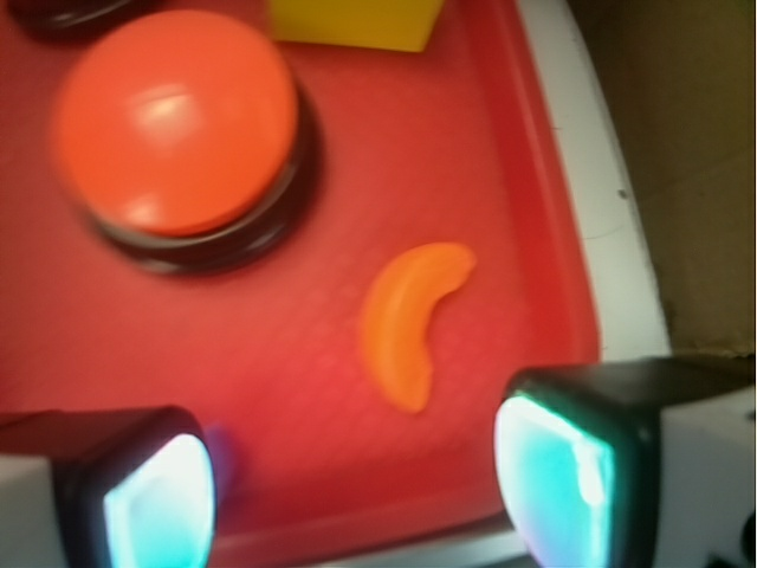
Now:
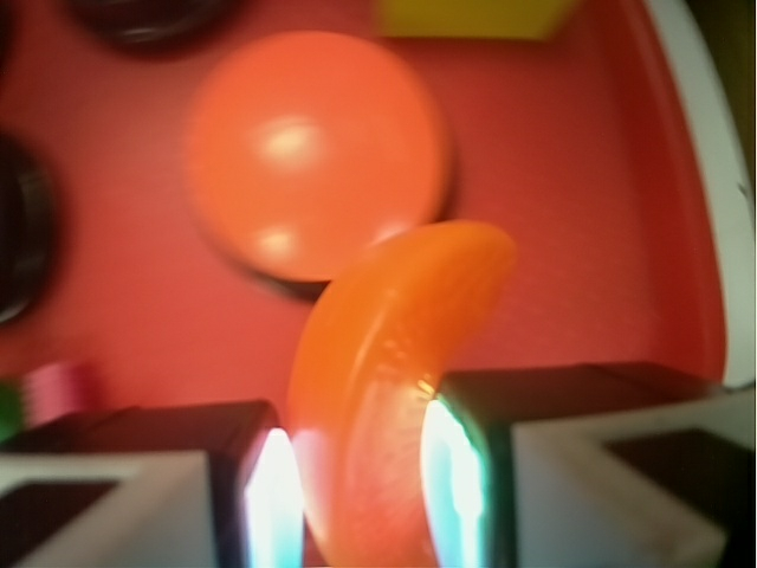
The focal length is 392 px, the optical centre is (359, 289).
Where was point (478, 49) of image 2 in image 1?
[359, 55]
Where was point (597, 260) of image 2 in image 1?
[469, 252]
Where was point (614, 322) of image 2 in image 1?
[487, 313]
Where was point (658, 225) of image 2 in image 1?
[527, 220]
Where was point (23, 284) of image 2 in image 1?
out of view
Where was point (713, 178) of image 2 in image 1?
[586, 182]
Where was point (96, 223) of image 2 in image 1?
out of view
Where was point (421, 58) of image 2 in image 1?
[306, 60]
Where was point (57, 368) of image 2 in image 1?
out of view
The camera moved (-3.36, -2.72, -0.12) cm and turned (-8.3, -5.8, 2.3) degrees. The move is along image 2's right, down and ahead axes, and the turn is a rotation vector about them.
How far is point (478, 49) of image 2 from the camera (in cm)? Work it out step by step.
Match in image 1: (359, 55)
Lens distortion: too large to triangulate
Estimated depth: about 14.0 cm
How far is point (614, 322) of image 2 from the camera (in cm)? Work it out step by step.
Match in image 1: (487, 313)
Lens distortion: too large to triangulate
Estimated depth: about 14.5 cm
